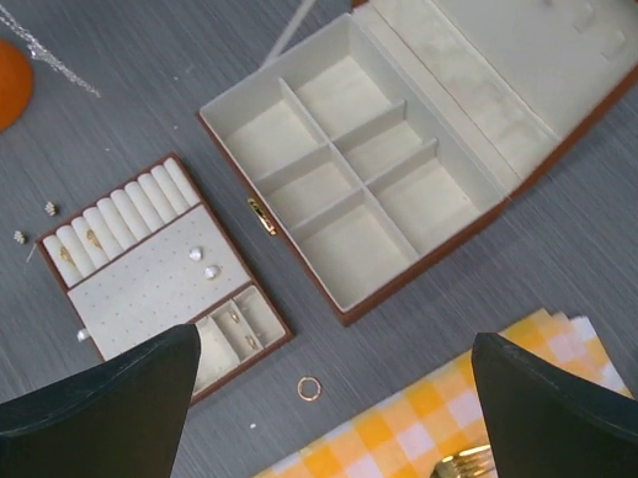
Which of the gripper's sides, left or right, faces the gold clasp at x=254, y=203 from the wrist camera's view?
Answer:
Left.
Which way, right or left, should the wooden box at x=144, y=264 be pushed, as seen from the camera, to bring it to the middle of the picture?
Answer:
Right.
Which way should I slide the picture under the crop box to centre the wooden box at x=144, y=264, right or left?
Answer:
Right.
